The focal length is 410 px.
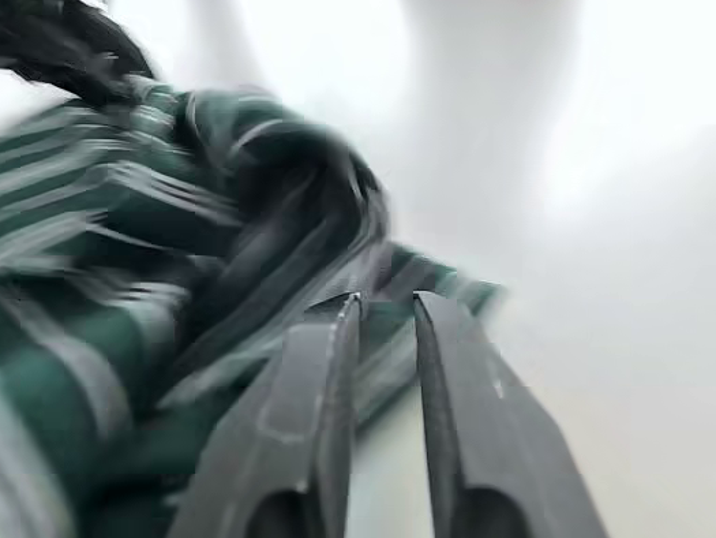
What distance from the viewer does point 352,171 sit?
0.16 meters

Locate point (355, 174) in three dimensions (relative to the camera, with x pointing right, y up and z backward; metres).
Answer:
(-0.001, 0.037, -0.163)

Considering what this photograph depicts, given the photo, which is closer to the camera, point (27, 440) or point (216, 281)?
point (27, 440)

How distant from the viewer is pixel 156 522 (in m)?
0.11

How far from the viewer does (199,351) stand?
0.15 meters

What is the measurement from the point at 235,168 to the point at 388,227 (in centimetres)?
6.7

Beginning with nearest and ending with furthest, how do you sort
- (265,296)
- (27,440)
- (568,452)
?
(568,452), (27,440), (265,296)

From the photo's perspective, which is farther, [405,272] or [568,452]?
[405,272]

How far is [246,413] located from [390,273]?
99mm

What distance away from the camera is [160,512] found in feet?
0.37

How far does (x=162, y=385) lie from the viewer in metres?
0.14

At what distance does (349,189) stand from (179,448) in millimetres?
105

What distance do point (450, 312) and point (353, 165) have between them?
0.329 feet

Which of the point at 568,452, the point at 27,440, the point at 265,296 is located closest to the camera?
the point at 568,452

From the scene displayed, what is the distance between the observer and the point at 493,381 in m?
0.06

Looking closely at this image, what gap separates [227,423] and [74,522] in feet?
0.30

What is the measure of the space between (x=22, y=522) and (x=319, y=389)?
0.338 feet

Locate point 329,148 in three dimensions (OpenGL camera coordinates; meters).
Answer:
(-0.011, 0.047, -0.164)

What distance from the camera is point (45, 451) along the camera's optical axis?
114 mm

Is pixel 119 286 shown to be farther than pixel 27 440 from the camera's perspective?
Yes

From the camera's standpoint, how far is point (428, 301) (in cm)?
8.3

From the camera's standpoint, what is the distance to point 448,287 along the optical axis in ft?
0.49

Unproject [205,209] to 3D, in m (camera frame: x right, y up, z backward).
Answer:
(-0.061, 0.023, -0.170)
